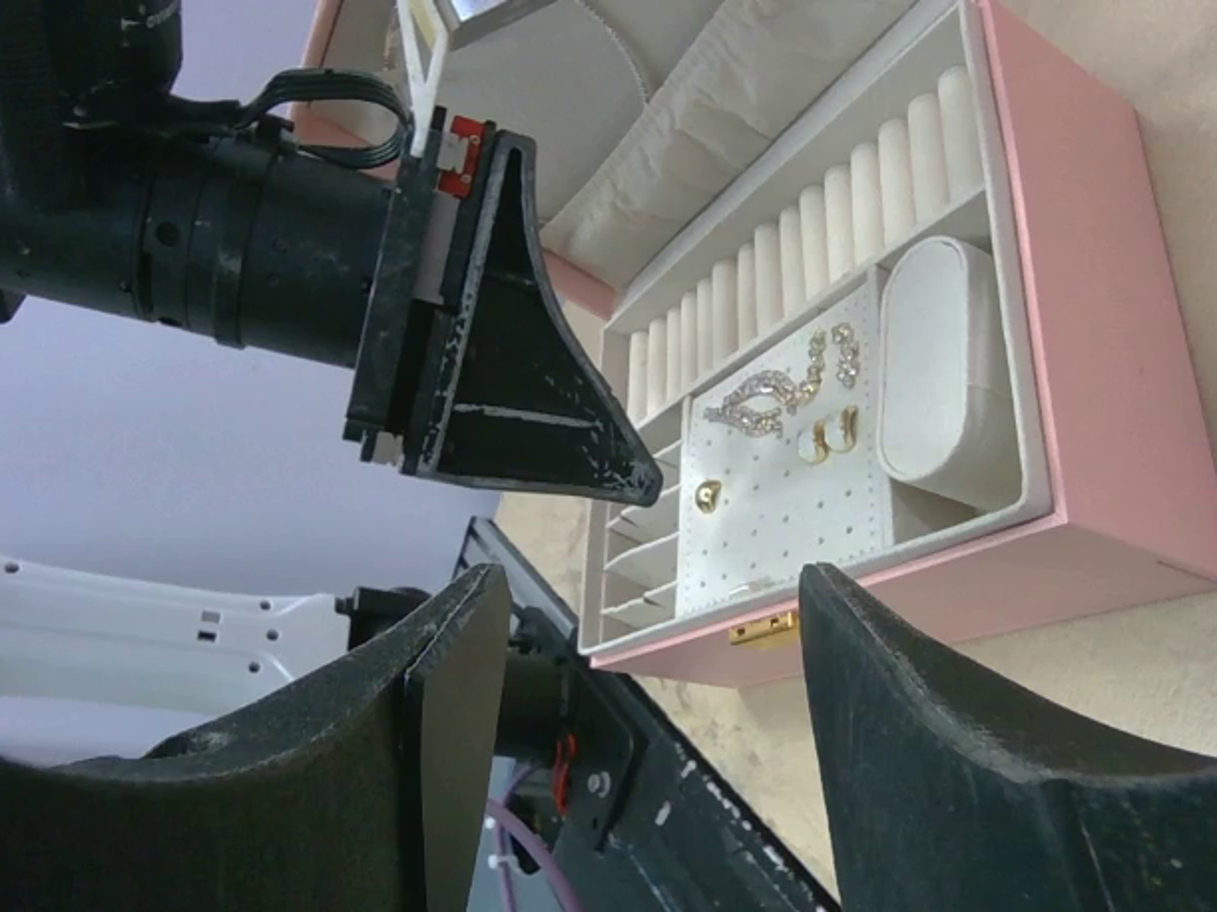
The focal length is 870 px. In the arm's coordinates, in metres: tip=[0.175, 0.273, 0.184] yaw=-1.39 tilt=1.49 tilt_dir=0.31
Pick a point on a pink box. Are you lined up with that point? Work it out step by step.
Pink box: pixel (1128, 546)
Going straight down, the gripper lands at: (1214, 718)
Error right in the image ≈ 0.019 m (as if seen from straight overhead; perspective puts the point's pixel left of the landing spot)
Error up in the image ≈ 0.029 m
Image right, in the arm's axes = (cos(yaw), sin(yaw)) = (cos(-1.39), sin(-1.39)) = (0.180, -0.984)
Image up, in the arm's axes = (-sin(yaw), cos(yaw)) = (0.984, 0.180)
Move = error right × image right + error up × image up = 0.019 × (0.180, -0.984) + 0.029 × (0.984, 0.180) = (0.032, -0.013) m
New position = tip + move = (0.175, 0.273) + (0.032, -0.013) = (0.207, 0.260) m
Distance to move = √(0.032² + (-0.013)²) = 0.035 m
Lined up (within 0.02 m)? 0.035 ≥ 0.02, so no
